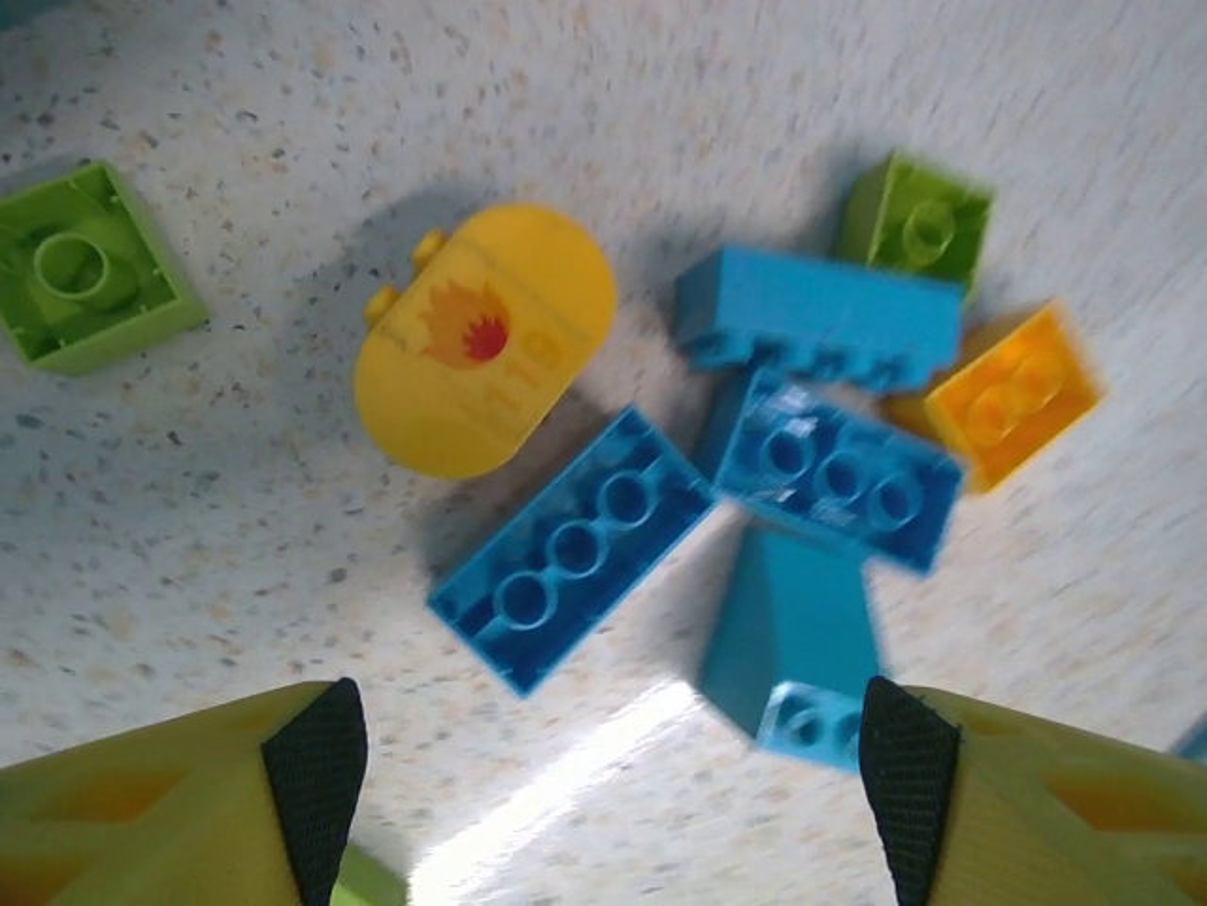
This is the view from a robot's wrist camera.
Input: Does moving the small green brick at (370, 872) to the image centre require decreasing its x-coordinate?
A: no B: yes
Output: A
Input: To put the small green brick at (370, 872) at the image centre by turning the camera, should the camera turn right or left?
A: left B: right
Output: A
Input: Suppose the arm on whichever side of the frame is closer handles the green square brick at (95, 287). Is that the right-side arm?
A: no B: yes
Output: A
Input: Drawing a vertical line through the green square brick at (95, 287), how many of the blue brick at (525, 599) and the green square brick at (95, 287) lie strictly to its right in the picture: one or none?
A: one B: none
Output: A
Input: If the photo is cropped starting at the lower edge, would the small green brick at (370, 872) be removed before the green square brick at (95, 287)?
A: no B: yes
Output: B
